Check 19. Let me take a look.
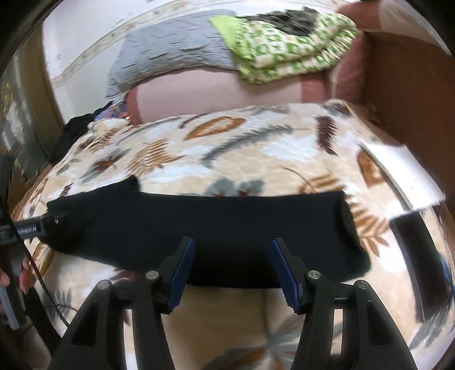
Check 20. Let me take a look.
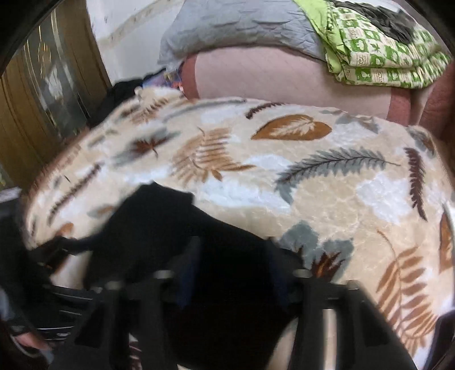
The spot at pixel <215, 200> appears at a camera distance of 22.8 centimetres.
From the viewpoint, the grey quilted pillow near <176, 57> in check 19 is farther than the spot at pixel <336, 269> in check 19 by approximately 31.3 centimetres.
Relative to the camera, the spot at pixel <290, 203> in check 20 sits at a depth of 20.8 centimetres.
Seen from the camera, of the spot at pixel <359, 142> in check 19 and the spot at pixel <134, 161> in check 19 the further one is the spot at pixel <134, 161> in check 19.
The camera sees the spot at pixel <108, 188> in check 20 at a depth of 28.5 centimetres.
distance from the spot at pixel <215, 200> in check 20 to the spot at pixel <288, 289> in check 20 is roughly 16.9 centimetres
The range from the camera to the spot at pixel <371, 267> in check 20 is 13.3 centimetres.
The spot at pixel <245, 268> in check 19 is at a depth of 16.2 centimetres.
